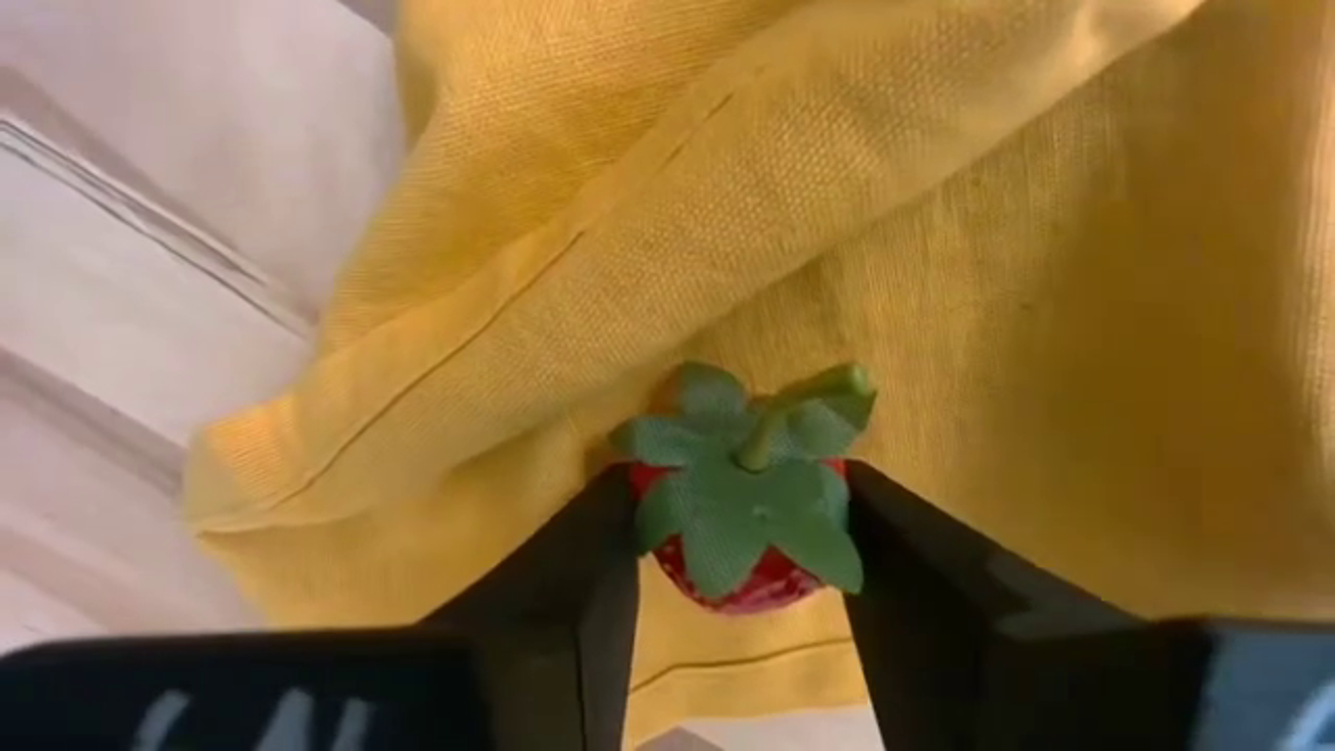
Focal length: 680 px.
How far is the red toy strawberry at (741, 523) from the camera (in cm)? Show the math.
Actual span ~ 3.2 cm
Edges: (741, 612), (743, 389)
Span in pixels = sqrt((743 - 741)**2 + (612 - 389)**2) = 223 px
Depth = focal length * actual span / span in pixels = 680 * 3.2 / 223 = 9.8 cm
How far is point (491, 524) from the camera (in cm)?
12.3
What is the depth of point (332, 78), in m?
0.097
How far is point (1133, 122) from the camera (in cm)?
8.5
